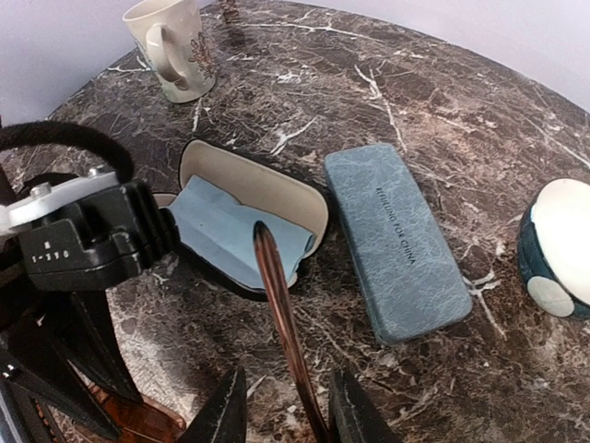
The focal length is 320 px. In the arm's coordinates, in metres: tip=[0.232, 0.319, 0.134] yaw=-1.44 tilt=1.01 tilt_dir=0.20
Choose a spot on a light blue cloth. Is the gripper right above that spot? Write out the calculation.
Light blue cloth: at (216, 225)
Going straight down, the gripper lands at: (309, 392)
Error right in the picture ≈ -0.073 m
Error up in the picture ≈ 0.133 m
Picture right, in the arm's axes = (cos(yaw), sin(yaw)) = (cos(-1.44), sin(-1.44)) = (0.130, -0.991)
Picture up, in the arm's axes = (-sin(yaw), cos(yaw)) = (0.991, 0.130)
Move = error right × picture right + error up × picture up = -0.073 × (0.130, -0.991) + 0.133 × (0.991, 0.130) = (0.122, 0.090) m
New position = tip + move = (0.232, 0.319) + (0.122, 0.090) = (0.354, 0.409) m
Length of the move = √(0.122² + 0.090²) = 0.152 m
Lined up (within 0.02 m)? 0.152 ≥ 0.02, so no
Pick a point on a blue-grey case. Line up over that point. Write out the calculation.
Blue-grey case: at (412, 286)
Going straight down, the gripper lands at: (309, 392)
Error right in the picture ≈ 0.073 m
Error up in the picture ≈ 0.061 m
Picture right, in the arm's axes = (cos(yaw), sin(yaw)) = (cos(-1.44), sin(-1.44)) = (0.130, -0.991)
Picture up, in the arm's axes = (-sin(yaw), cos(yaw)) = (0.991, 0.130)
Move = error right × picture right + error up × picture up = 0.073 × (0.130, -0.991) + 0.061 × (0.991, 0.130) = (0.070, -0.064) m
New position = tip + move = (0.232, 0.319) + (0.070, -0.064) = (0.302, 0.255) m
Length of the move = √(0.070² + (-0.064)²) = 0.095 m
Lined up already (within 0.02 m)? 0.095 ≥ 0.02, so no
